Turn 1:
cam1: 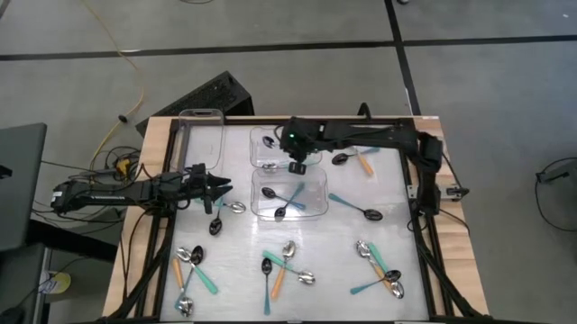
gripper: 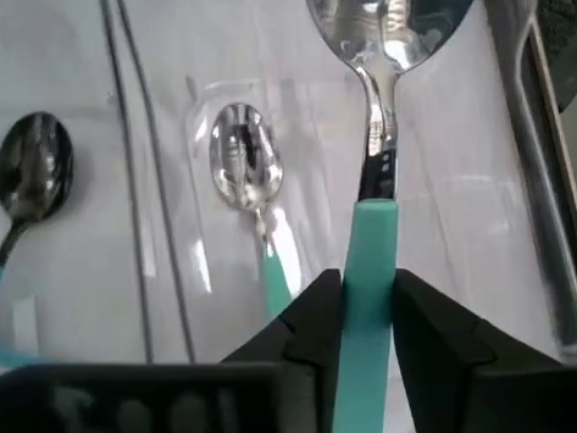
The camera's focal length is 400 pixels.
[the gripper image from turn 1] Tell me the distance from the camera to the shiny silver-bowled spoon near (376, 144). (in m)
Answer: Close to 0.108 m.
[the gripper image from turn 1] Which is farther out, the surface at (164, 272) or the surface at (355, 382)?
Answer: The surface at (164, 272), it's more distant.
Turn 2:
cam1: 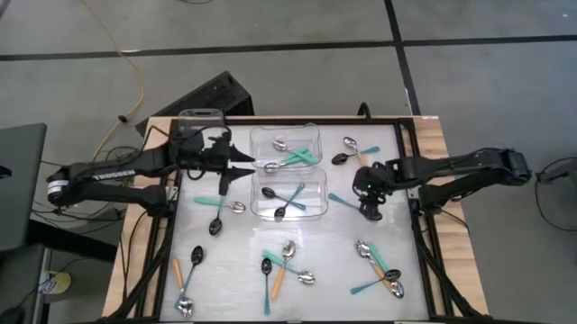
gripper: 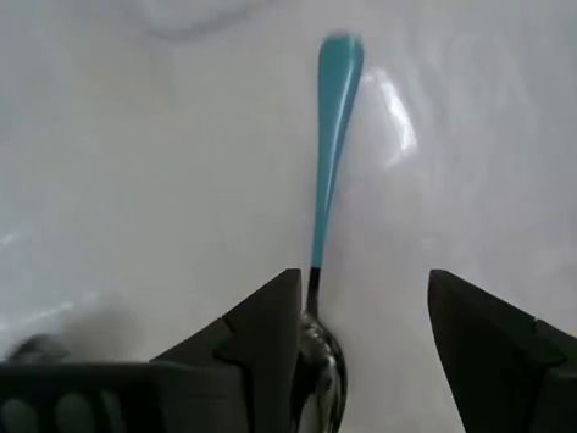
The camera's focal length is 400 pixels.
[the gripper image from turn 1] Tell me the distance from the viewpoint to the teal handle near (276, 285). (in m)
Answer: The teal handle near (276, 285) sits about 0.231 m away.
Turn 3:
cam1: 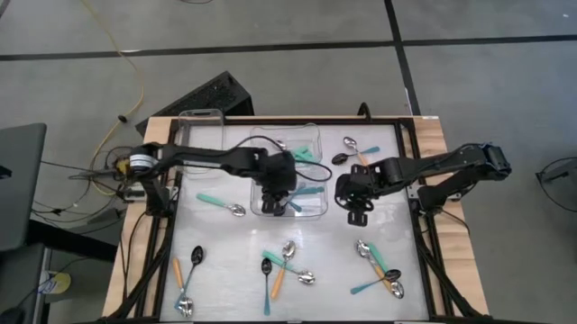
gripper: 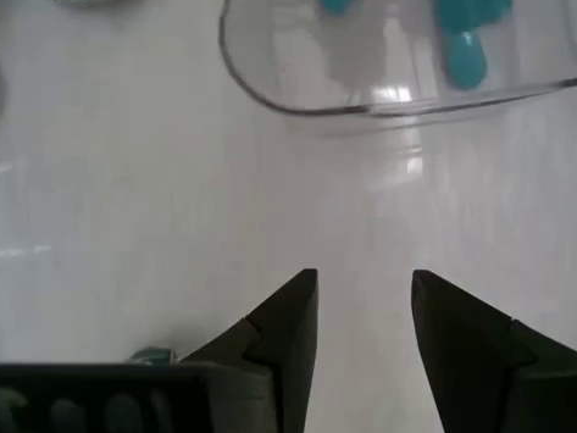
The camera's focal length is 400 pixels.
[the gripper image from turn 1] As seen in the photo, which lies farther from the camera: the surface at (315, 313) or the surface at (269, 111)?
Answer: That's the surface at (269, 111).
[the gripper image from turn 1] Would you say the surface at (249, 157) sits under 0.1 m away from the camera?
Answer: no
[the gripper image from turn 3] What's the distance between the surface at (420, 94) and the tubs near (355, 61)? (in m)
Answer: Looks like 0.046 m.
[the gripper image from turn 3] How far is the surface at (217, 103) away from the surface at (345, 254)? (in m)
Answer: ~0.125 m
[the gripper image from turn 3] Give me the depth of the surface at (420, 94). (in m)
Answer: Roughly 0.242 m.
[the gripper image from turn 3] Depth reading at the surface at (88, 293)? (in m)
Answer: It's 0.264 m away.
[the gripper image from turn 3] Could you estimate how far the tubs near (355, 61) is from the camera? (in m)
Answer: Close to 0.245 m.
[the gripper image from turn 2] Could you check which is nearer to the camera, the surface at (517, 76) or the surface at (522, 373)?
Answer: The surface at (522, 373) is nearer.
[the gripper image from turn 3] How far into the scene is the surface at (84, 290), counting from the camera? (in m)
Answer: The surface at (84, 290) sits about 0.265 m away.
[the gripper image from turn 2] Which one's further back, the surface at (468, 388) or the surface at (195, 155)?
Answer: The surface at (195, 155) is the farther one.
